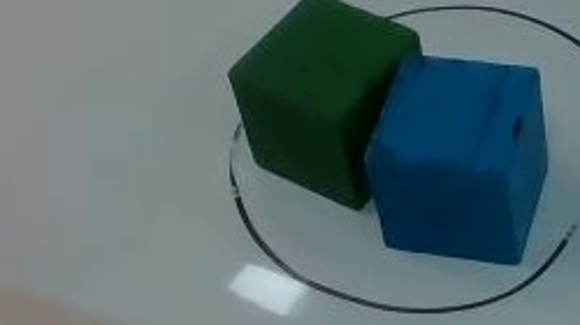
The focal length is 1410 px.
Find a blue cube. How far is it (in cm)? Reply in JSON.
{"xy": [455, 159], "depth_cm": 45.3}
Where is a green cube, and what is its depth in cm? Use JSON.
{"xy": [312, 84], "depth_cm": 48.5}
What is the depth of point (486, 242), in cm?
48.3
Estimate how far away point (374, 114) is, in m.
0.488
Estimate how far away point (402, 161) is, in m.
0.456
